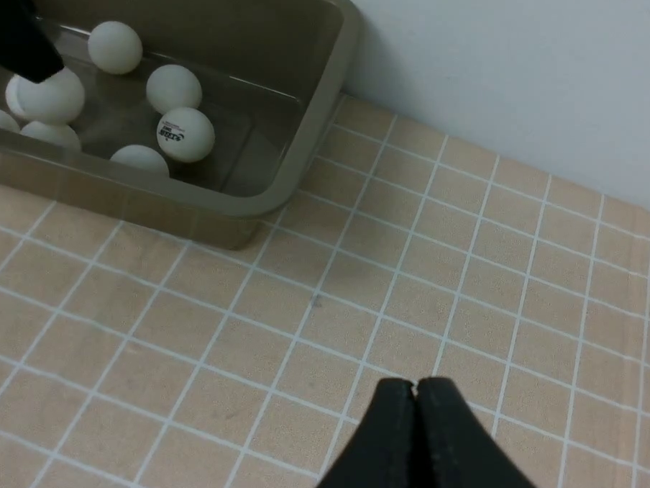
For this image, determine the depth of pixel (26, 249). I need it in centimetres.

It's roughly 44.9 centimetres from the lens.

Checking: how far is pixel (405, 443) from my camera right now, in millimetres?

90 millimetres.

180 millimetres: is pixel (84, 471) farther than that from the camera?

yep

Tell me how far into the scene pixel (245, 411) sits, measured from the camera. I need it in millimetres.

Its depth is about 402 millimetres.

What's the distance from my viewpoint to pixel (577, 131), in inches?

The depth is 20.1 inches.

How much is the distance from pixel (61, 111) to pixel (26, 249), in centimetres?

Best guess: 10.4 centimetres.

